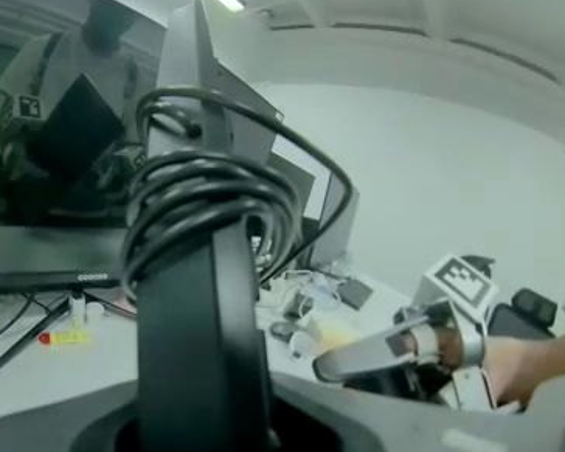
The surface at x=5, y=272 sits 15 cm from the camera.
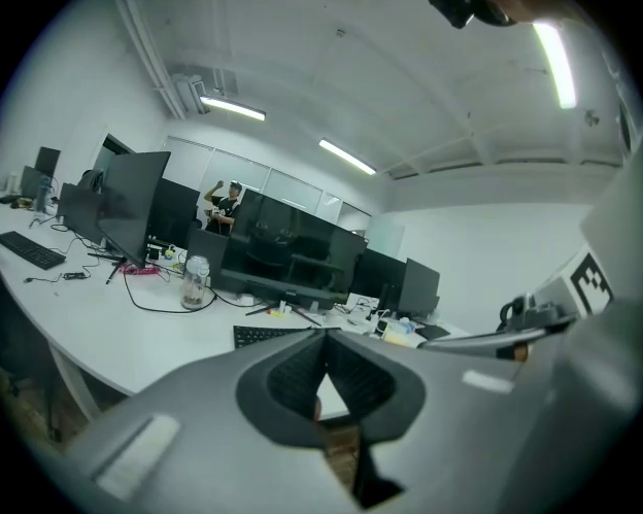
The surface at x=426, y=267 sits 112 cm from the camera.
